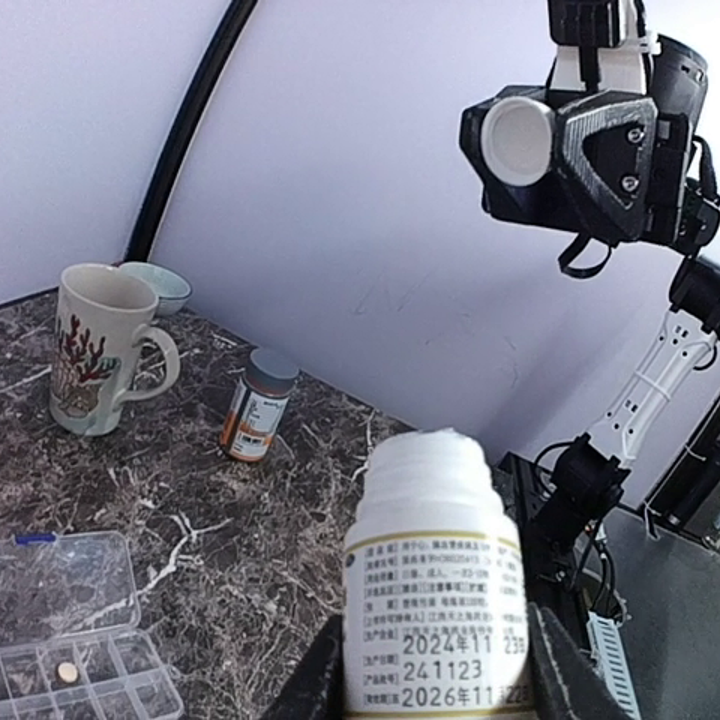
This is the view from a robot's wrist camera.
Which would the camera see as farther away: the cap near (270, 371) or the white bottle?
The cap

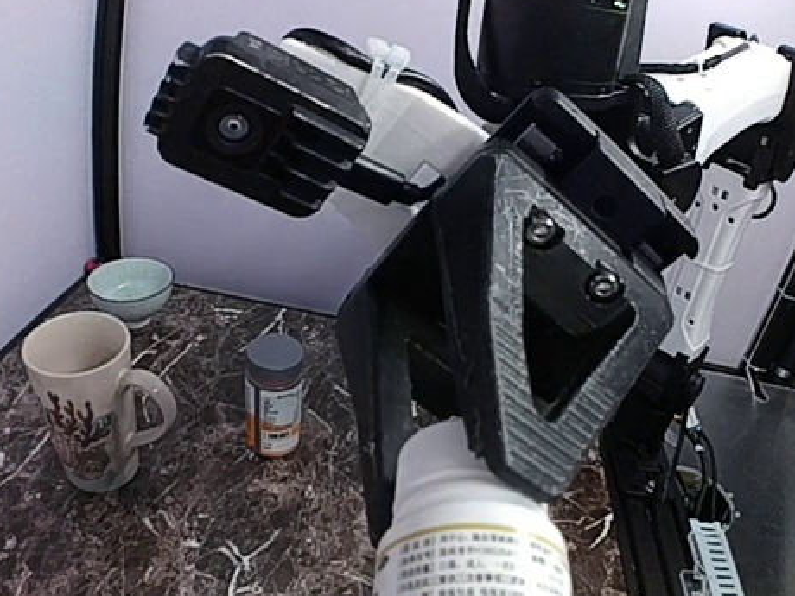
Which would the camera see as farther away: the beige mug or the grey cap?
The grey cap

